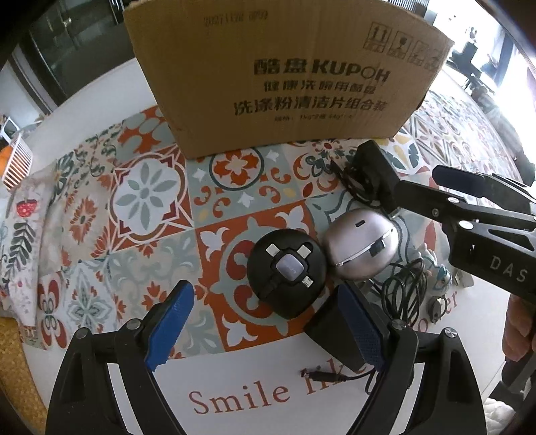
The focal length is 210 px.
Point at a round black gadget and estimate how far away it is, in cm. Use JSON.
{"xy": [286, 271], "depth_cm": 12.2}
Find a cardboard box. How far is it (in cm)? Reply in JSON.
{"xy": [285, 77], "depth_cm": 10.7}
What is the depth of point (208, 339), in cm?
13.2
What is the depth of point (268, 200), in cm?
16.6
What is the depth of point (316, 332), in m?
0.11
